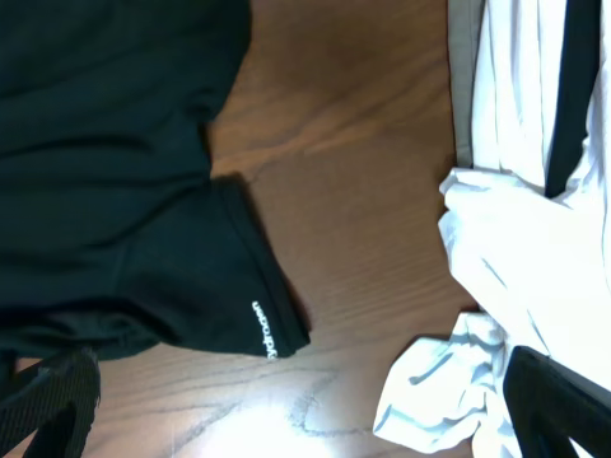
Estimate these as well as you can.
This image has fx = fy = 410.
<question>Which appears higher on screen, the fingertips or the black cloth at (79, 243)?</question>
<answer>the black cloth at (79, 243)</answer>
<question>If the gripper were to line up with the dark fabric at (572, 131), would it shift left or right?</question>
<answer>right</answer>
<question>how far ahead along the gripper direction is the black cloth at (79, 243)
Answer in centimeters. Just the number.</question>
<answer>23.8</answer>
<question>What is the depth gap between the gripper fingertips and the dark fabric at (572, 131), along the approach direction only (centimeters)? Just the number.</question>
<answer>24.1</answer>
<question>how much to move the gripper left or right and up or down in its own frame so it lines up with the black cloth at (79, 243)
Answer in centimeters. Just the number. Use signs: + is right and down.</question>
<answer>(-18.9, 8.6)</answer>
